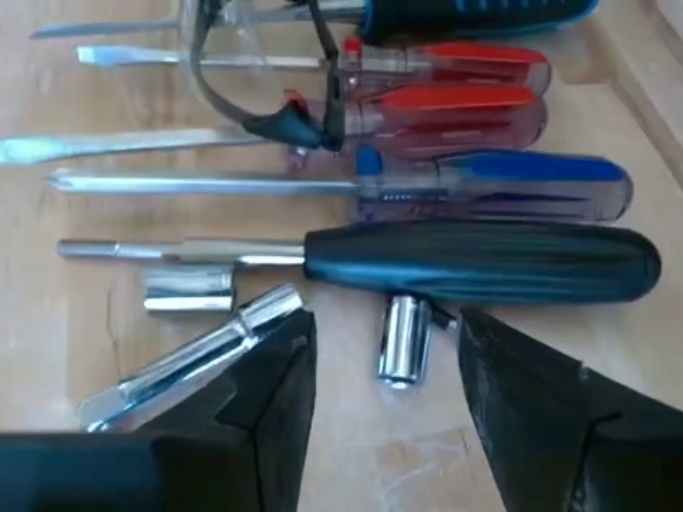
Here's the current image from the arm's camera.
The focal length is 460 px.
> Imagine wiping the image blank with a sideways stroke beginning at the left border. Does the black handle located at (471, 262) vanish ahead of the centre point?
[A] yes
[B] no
[B] no
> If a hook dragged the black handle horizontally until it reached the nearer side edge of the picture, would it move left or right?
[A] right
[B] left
[A] right
